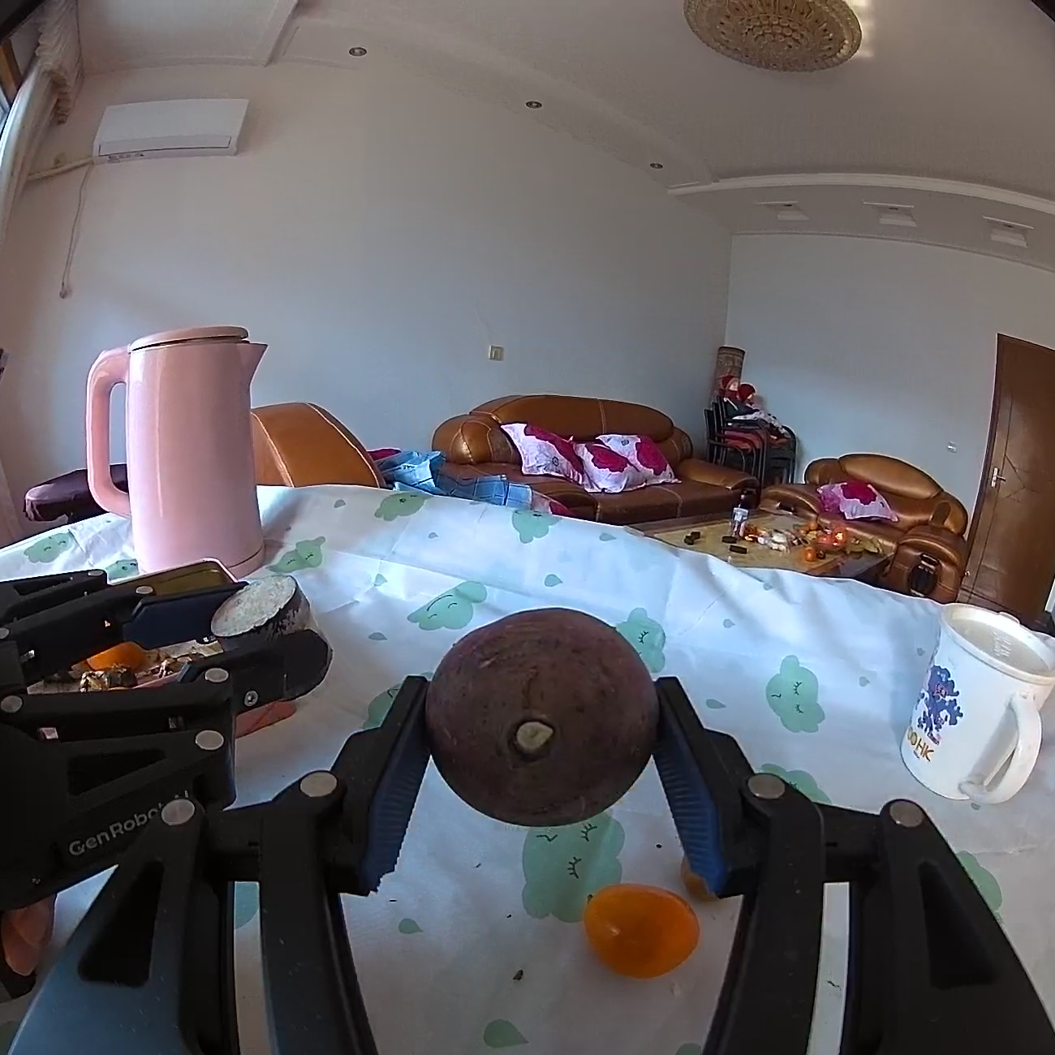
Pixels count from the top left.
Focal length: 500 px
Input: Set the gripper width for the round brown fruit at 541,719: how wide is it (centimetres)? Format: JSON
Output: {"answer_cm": 4.8}
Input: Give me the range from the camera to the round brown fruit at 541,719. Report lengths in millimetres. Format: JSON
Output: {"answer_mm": 88}
